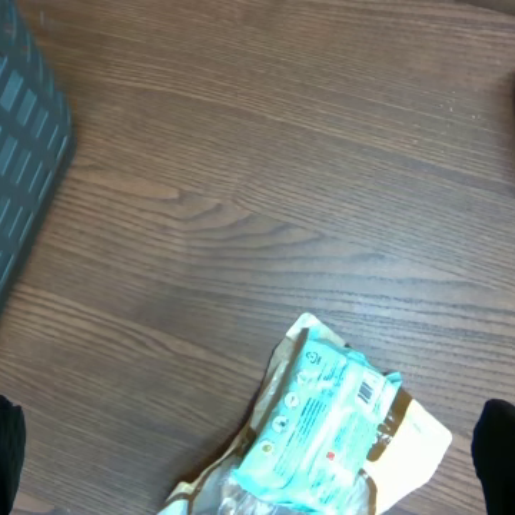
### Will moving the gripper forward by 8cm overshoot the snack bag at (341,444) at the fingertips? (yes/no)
no

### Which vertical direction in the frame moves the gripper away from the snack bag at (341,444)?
up

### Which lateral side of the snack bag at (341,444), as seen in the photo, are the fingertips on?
left

